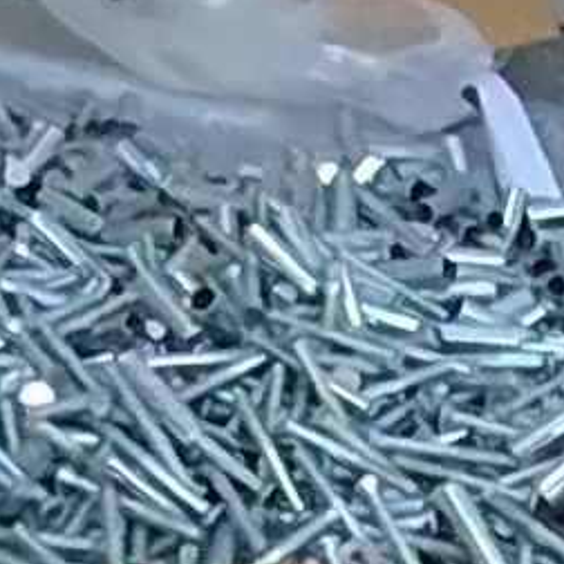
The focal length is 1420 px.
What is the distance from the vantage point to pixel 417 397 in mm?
543

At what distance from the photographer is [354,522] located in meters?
0.486

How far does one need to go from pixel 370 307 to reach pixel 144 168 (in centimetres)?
15.9

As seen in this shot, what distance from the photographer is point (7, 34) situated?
93.4 centimetres

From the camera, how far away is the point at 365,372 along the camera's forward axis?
0.545 m

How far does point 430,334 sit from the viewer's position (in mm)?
571

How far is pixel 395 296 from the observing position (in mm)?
595

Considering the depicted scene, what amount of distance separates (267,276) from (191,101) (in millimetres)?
246

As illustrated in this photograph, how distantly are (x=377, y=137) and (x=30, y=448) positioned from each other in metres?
0.347

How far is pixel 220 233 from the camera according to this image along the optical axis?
2.021ft

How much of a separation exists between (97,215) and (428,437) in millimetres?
204

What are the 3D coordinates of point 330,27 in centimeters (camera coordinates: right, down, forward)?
(2.7, -14.3, 80.3)

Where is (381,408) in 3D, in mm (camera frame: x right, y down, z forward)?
(38, 48, 537)

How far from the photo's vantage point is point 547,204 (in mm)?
687

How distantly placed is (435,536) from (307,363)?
0.083 meters

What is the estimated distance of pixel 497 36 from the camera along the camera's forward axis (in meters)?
0.832

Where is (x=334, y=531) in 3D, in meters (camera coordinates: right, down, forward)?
(0.018, 0.085, 0.480)
